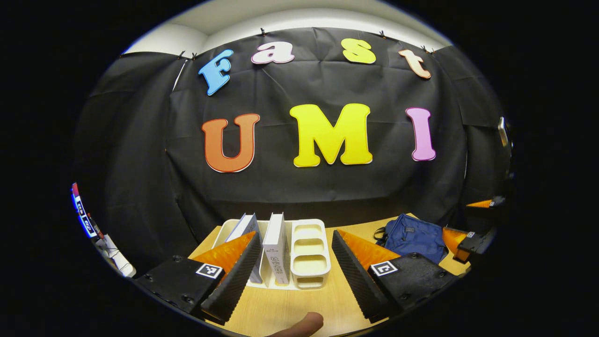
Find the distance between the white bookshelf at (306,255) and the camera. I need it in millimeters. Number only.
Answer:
327
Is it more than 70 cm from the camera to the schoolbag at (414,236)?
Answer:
no
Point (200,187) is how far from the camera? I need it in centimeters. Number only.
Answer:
59.4
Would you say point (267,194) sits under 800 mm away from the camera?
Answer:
yes
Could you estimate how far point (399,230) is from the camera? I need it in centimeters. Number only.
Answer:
42.1
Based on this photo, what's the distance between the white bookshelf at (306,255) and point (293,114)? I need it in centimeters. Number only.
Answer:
53.8
